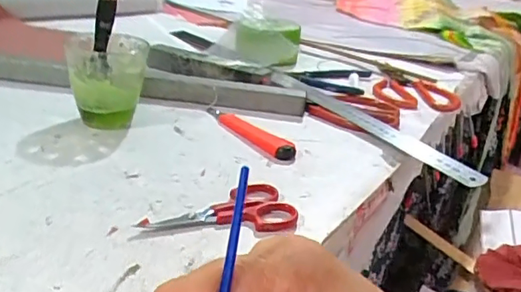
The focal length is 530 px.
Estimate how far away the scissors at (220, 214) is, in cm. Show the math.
Edge pixels: (133, 225), (297, 223)
Actual size parallel to the image plane ≈ 12.8 cm
Apparent size = √((297 − 133)² + (225 − 223)²) = 164 px
Distance from the camera = focal length × actual size ÷ apparent size = 530 × 12.8 ÷ 164 = 41.4 cm
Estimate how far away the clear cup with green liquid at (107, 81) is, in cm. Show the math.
Edge pixels: (114, 33), (114, 129)
Actual size parallel to the image plane ≈ 10.1 cm
Apparent size = 129 − 33 = 96 px
Distance from the camera = focal length × actual size ÷ apparent size = 530 × 10.1 ÷ 96 = 55.8 cm
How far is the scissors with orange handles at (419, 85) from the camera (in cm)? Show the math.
Edge pixels: (379, 81), (459, 108)
Actual size parallel to the image plane ≈ 12.1 cm
Apparent size = √((459 − 379)² + (108 − 81)²) = 84 px
Distance from the camera = focal length × actual size ÷ apparent size = 530 × 12.1 ÷ 84 = 76.3 cm
